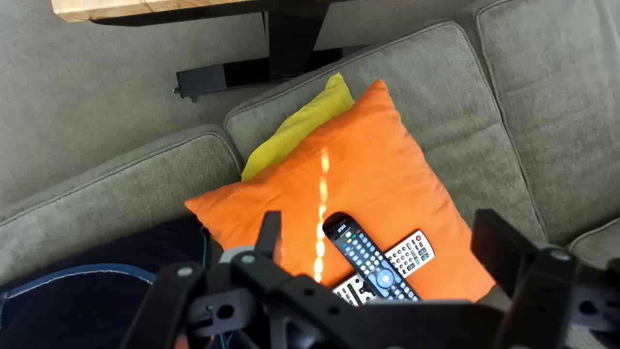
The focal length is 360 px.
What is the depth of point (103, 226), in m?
0.684
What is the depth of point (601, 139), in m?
0.753
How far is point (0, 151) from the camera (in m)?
1.032
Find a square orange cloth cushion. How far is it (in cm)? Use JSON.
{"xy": [356, 171], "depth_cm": 53.3}
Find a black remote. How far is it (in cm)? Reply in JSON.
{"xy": [343, 230], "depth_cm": 50.3}
